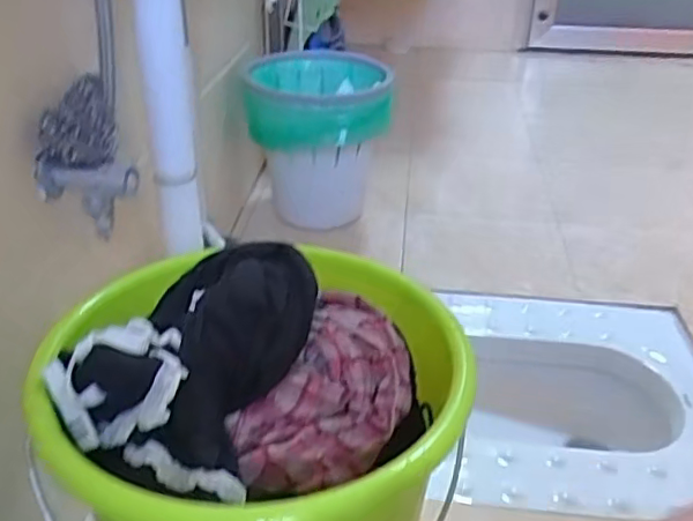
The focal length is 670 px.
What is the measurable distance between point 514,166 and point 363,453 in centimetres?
129.5

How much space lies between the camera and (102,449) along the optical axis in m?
0.46

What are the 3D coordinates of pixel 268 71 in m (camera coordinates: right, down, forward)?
(-0.140, -0.340, 1.211)

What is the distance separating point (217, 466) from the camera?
0.45m

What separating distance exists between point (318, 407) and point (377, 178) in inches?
35.15

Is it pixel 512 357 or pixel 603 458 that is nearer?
pixel 603 458

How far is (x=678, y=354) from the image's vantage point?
98.0 centimetres

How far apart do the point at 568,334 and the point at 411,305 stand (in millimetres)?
522

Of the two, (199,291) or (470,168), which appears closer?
(199,291)

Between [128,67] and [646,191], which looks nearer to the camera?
[128,67]

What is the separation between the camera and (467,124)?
1644 millimetres

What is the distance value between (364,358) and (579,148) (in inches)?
54.21

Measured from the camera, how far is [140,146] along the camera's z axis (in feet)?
2.43

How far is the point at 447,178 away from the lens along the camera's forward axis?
1.58 m

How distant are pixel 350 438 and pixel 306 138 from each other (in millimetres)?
719

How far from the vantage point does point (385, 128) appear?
3.727 feet

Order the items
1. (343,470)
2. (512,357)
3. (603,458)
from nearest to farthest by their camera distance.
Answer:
(343,470) < (603,458) < (512,357)

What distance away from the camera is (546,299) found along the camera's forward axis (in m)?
1.08

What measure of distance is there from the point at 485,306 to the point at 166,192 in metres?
0.54

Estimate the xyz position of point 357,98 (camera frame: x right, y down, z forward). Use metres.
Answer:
(0.018, -0.258, 1.071)

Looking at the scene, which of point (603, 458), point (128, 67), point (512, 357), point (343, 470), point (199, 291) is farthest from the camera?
point (512, 357)

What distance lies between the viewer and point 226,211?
3.744 feet

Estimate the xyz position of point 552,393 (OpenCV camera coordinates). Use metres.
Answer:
(0.312, 0.201, 1.005)
